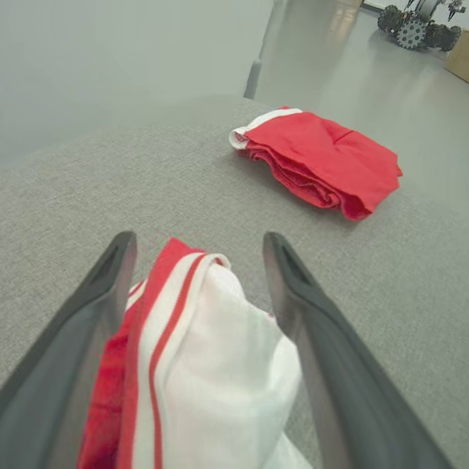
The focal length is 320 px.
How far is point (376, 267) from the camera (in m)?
0.269
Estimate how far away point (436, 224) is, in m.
0.332
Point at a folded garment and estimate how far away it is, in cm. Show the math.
Position in the image: (327, 156)
Edge pixels: (250, 122), (387, 197)
Size in pixels = sqrt((387 - 250)^2 + (197 - 122)^2) = 156 px
Actual size ≈ 14.9 cm
Depth = focal length * actual size / size in pixels = 320 * 14.9 / 156 = 30.6 cm
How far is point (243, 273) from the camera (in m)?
0.235
